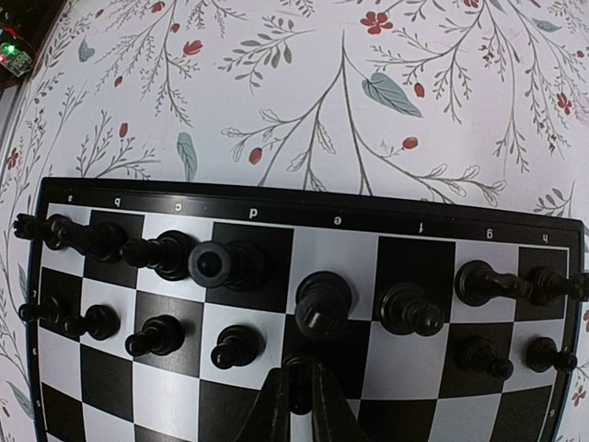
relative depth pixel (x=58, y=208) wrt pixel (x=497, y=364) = 4.2 cm.
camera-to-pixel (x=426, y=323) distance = 7.6 cm.
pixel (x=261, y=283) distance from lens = 11.4 cm.
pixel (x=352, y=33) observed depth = 14.8 cm.
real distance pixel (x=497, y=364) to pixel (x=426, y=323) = 4.1 cm.
